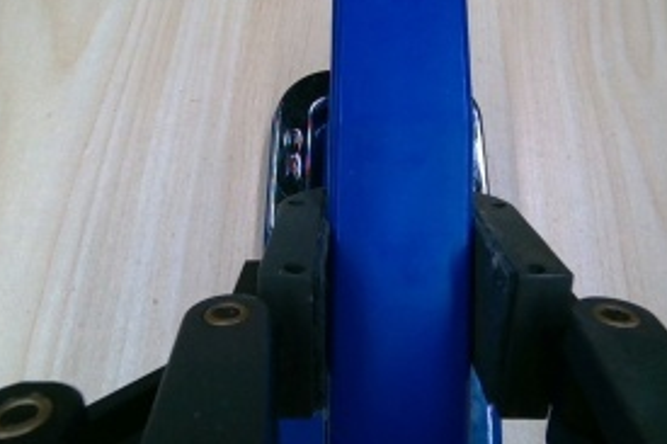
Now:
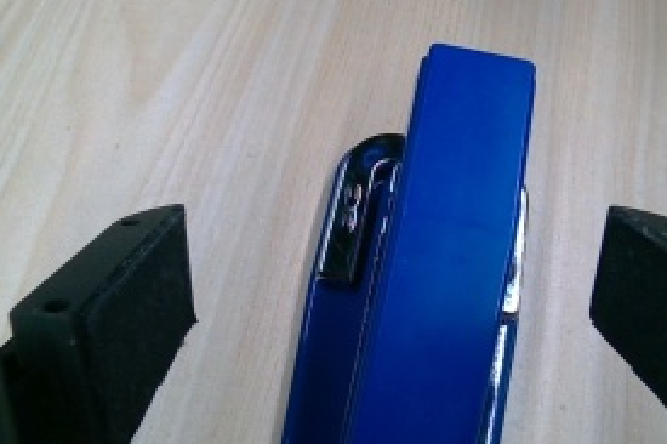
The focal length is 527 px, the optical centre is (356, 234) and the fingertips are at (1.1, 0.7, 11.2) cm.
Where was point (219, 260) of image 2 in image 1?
[178, 211]
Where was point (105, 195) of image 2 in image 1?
[44, 166]
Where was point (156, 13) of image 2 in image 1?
out of view
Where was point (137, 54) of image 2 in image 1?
[55, 20]
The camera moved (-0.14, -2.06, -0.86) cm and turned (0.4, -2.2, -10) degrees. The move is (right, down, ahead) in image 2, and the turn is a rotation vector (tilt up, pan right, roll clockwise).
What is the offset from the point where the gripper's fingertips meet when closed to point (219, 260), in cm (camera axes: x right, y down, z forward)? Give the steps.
In image 1: (178, 211)
Lens distortion: small
Without the rotation = (178, 211) rotated by (-0.4, 2.2, 10) degrees = (207, 186)
Disparity in y = 186 - 260 = -74 px
Pixels from centre = 186 - 234 = -48 px
Depth = (focal length * move down - pixels from centre * move ahead) / disparity = (527 * (-2.06) - (-48) * (-0.86)) / (-74) = (-1085.62 - 41.28) / (-74) = -1126.9 / (-74) = 15.2 cm
Right of the camera = (x - centre x) * depth / focal length = (219 - 356) * 15.2 / 527 = -4.0 cm
Down from the camera = (y - centre y) * depth / focal length = (260 - 234) * 15.2 / 527 = 0.7 cm
From the fingertips = (right, down, depth) - fingertips = (-4.0, 0.7, 15.2) - (1.1, 0.7, 11.2) = (-5.1, 0.0, 4.0) cm
Would the fingertips close on that exact spot? no
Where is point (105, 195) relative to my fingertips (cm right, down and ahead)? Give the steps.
In image 1: (44, 166)
Lens distortion: small
Without the rotation = (44, 166) rotated by (-0.4, 2.2, 10) degrees = (87, 121)
Disparity in y = 121 - 195 = -74 px
Pixels from centre = 121 - 234 = -113 px
Depth = (focal length * move down - pixels from centre * move ahead) / disparity = (527 * (-2.06) - (-113) * (-0.86)) / (-74) = (-1085.62 - 97.18) / (-74) = -1182.8 / (-74) = 16.0 cm
Right of the camera = (x - centre x) * depth / focal length = (105 - 356) * 16.0 / 527 = -7.6 cm
Down from the camera = (y - centre y) * depth / focal length = (195 - 234) * 16.0 / 527 = -1.2 cm
From the fingertips = (right, down, depth) - fingertips = (-7.6, -1.2, 16.0) - (1.1, 0.7, 11.2) = (-8.7, -1.9, 4.8) cm
Would the fingertips close on that exact spot? no
